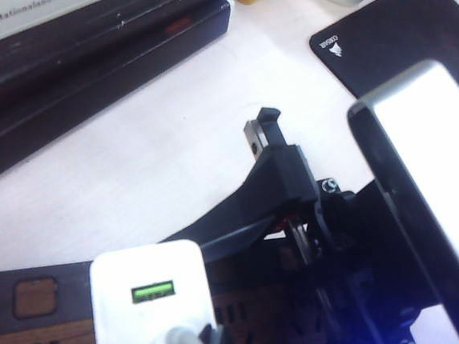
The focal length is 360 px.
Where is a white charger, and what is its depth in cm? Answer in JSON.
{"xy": [150, 294], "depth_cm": 10.6}
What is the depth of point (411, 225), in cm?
9.8
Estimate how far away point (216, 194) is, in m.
0.245
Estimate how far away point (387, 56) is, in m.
0.386
